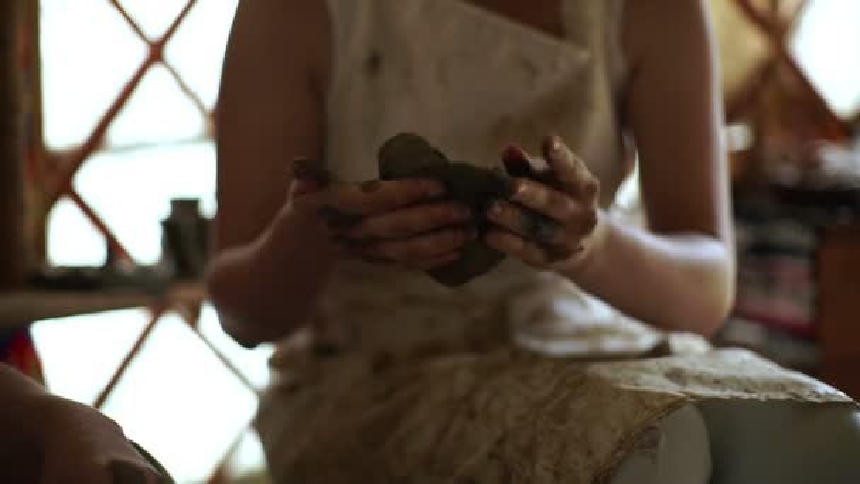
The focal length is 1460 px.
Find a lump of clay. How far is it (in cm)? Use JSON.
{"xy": [457, 190], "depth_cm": 111.0}
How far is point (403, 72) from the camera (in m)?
1.34
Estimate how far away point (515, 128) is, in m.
1.35
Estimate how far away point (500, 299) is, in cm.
147.9
